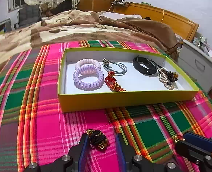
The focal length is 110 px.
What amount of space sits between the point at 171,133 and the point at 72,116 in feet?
0.483

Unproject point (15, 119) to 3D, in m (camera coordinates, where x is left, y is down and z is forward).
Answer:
(0.130, 0.041, 0.117)

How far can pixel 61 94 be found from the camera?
4.69 inches

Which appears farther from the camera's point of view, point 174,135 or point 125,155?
point 174,135

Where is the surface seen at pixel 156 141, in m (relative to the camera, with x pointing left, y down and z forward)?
(-0.070, 0.071, 0.125)

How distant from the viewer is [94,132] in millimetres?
118

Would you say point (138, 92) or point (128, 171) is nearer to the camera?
point (128, 171)

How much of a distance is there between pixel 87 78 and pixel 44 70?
0.101m

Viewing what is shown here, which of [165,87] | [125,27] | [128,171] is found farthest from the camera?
[125,27]

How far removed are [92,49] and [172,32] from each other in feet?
2.760

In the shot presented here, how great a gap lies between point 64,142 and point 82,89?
0.299 ft

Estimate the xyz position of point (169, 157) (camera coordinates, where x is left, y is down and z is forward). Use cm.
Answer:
(-8.7, 8.8, 10.8)

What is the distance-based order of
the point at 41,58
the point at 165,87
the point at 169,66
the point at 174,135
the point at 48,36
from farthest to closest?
the point at 48,36, the point at 169,66, the point at 41,58, the point at 165,87, the point at 174,135

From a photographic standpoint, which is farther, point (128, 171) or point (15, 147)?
point (15, 147)

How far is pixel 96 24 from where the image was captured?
0.974 meters

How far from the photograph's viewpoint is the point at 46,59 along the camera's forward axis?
25.2 centimetres

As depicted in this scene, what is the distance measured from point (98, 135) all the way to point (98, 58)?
187mm

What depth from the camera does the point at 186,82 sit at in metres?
0.230

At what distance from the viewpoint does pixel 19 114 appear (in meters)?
0.125

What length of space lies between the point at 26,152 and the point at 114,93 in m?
0.131

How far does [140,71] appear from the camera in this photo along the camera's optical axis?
0.804ft

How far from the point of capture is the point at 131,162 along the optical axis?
0.067m

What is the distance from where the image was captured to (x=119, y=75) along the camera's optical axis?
0.728 feet
